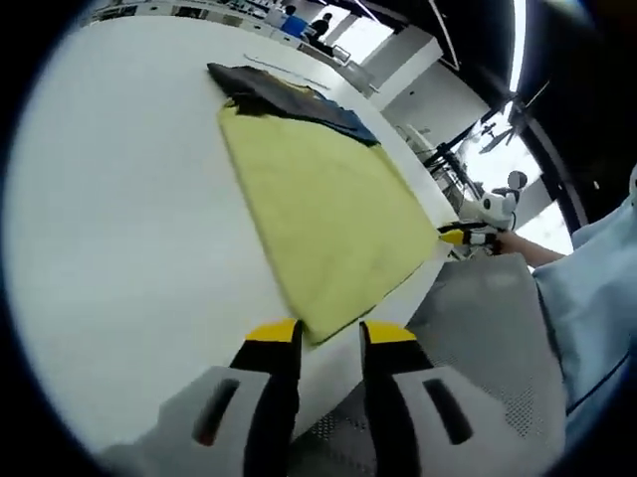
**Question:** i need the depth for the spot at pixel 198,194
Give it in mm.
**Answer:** Approximately 124 mm

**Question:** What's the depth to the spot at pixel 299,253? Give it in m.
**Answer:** Approximately 0.155 m

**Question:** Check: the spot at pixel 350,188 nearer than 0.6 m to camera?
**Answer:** Yes

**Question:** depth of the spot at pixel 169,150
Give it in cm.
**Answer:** Approximately 12.0 cm

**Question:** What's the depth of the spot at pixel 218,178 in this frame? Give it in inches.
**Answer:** Approximately 5.6 in

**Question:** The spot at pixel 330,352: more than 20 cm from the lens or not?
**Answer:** No

